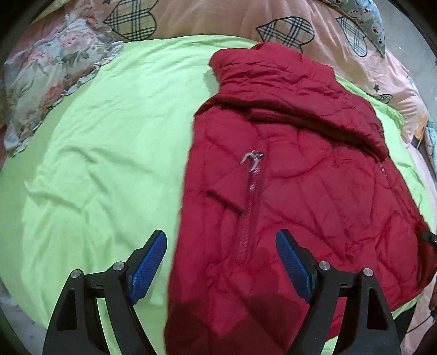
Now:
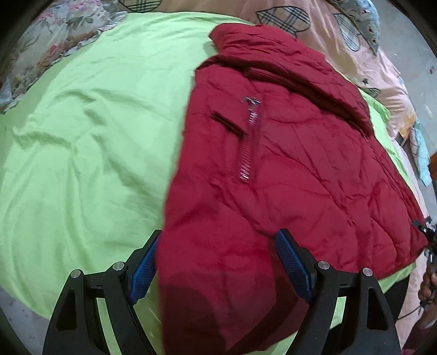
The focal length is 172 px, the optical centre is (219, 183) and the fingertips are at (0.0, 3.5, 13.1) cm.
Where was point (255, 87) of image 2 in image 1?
[258, 132]
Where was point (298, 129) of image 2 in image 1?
[303, 183]
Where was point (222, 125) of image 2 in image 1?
[218, 203]
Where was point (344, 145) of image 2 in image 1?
[355, 182]
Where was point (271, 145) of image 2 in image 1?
[271, 213]
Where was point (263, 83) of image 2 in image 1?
[267, 125]
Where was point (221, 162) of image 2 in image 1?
[216, 249]
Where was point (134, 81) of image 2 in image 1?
[132, 135]
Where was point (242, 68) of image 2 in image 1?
[244, 108]
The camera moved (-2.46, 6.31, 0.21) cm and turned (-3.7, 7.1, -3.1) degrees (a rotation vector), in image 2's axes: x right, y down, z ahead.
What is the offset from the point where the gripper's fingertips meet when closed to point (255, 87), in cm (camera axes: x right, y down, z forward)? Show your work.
In image 1: (258, 132)
Lens distortion: too large to triangulate
Depth by eye ≈ 23.1 cm
Right of the camera ≈ 5.5 cm
Down from the camera ≈ -14.9 cm
From the fingertips = (right, down, depth) - fingertips = (5.5, -14.9, 23.1) - (0.0, 3.5, 13.1) = (5.5, -18.4, 10.0) cm
Between the fingers? no
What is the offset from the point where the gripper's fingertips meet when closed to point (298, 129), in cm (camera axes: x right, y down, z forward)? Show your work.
In image 1: (303, 183)
Lens distortion: too large to triangulate
Depth by eye ≈ 20.2 cm
Right of the camera ≈ 10.3 cm
Down from the camera ≈ -7.1 cm
From the fingertips = (right, down, depth) - fingertips = (10.3, -7.1, 20.2) - (0.0, 3.5, 13.1) = (10.3, -10.6, 7.1) cm
Between the fingers? no
